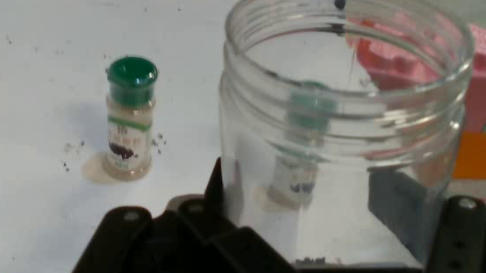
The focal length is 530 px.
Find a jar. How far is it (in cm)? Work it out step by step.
Position in the image: (132, 75)
Edges: (108, 117), (152, 118)
Apparent span = √((152 − 108)² + (118 − 117)²) = 44 px
Real span ≈ 3.3 cm
Distance = focal length × real span ÷ apparent span = 530 × 3.3 ÷ 44 = 39.8 cm
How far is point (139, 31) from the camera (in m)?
0.625
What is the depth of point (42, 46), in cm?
58.4
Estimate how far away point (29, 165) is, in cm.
44.3
